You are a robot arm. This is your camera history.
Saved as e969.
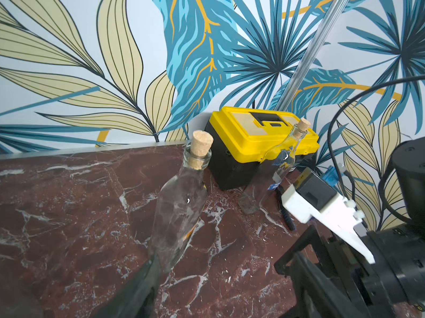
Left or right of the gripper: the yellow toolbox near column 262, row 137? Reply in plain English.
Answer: Right for the yellow toolbox near column 262, row 137.
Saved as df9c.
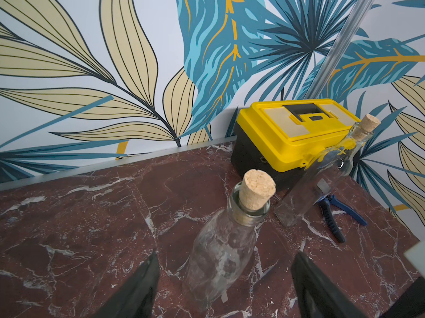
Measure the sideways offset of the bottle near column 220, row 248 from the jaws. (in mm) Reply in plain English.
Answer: Looks like 5 millimeters left.
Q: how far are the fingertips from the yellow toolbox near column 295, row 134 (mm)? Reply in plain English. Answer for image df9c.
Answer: approx 323 millimeters
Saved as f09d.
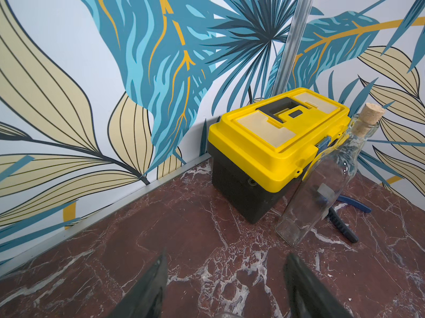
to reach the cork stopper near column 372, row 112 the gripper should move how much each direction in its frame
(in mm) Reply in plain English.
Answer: The cork stopper near column 372, row 112 is 171 millimeters right, 39 millimeters up and 148 millimeters forward.
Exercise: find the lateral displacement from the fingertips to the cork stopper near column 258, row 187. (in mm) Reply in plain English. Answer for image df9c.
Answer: 21 millimeters right, roughly.
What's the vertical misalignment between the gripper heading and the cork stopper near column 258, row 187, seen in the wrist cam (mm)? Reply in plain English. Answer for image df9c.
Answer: Looks like 19 millimeters up.
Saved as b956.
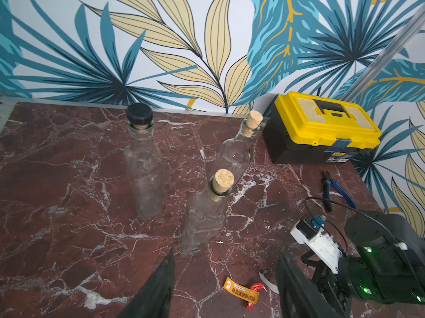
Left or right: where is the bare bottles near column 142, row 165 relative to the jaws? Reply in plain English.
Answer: I'd say left.
